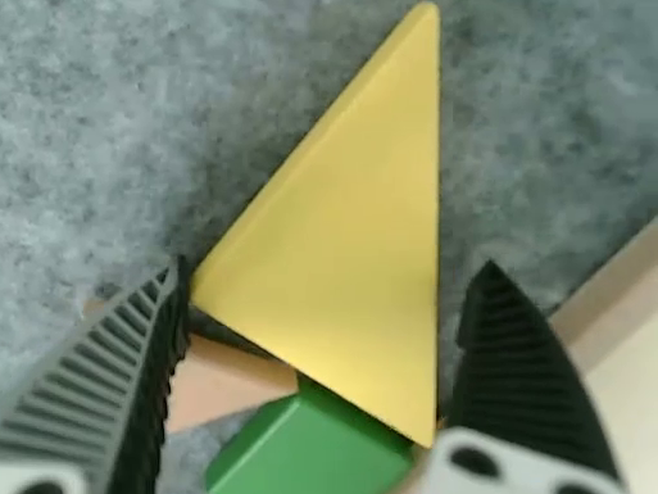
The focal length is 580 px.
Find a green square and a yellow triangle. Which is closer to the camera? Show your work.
Green square: at (312, 453), depth: about 13.6 cm
Yellow triangle: at (322, 273), depth: about 11.5 cm
Comparison: 11.5 < 13.6
Closer: yellow triangle
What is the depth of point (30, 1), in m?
0.105
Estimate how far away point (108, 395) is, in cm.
8.8
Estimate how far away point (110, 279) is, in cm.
12.7
